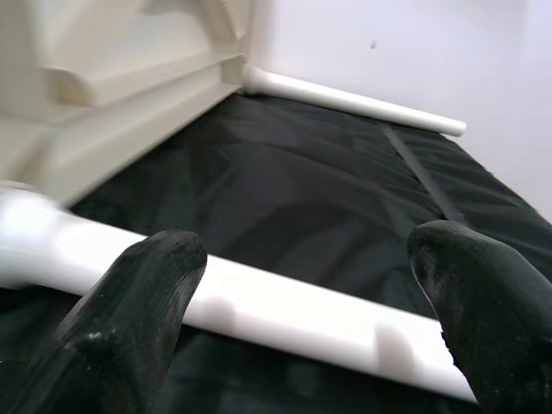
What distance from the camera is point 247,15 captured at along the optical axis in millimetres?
543

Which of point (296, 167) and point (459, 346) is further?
point (296, 167)

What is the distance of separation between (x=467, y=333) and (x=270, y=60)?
0.597 m

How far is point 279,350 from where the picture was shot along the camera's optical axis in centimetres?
14.3

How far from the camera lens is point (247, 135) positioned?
1.268 ft

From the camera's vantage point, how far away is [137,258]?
0.074m

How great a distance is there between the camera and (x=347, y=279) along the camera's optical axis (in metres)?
0.192

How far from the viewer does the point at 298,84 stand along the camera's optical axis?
0.565m

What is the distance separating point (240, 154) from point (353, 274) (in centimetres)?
17.9

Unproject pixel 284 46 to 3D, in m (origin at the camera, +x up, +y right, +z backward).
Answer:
(0.256, 0.012, -0.593)

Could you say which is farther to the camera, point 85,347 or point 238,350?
point 238,350

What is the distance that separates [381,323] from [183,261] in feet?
0.306

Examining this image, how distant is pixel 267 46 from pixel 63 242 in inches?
21.14

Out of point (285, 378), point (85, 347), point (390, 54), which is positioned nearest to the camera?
point (85, 347)

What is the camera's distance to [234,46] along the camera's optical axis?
499 millimetres

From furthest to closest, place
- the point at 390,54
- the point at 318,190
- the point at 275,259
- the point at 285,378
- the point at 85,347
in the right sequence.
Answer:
the point at 390,54
the point at 318,190
the point at 275,259
the point at 285,378
the point at 85,347

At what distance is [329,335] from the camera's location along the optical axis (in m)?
0.138

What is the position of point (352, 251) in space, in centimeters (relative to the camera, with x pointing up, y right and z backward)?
(-3.5, 4.7, -21.8)

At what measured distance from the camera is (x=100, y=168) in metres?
0.236

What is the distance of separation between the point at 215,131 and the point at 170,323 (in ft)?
1.066

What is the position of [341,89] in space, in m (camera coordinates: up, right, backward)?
(0.190, 0.113, -0.617)

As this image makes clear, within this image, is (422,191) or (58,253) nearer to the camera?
(58,253)

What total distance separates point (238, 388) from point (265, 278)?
0.044 metres
